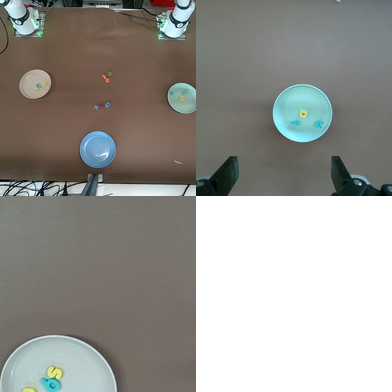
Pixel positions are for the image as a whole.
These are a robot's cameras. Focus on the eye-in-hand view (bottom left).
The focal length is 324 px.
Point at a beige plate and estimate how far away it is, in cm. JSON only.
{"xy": [79, 391], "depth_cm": 56.6}
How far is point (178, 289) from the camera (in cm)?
52.2
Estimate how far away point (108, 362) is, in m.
0.556
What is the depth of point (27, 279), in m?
0.518
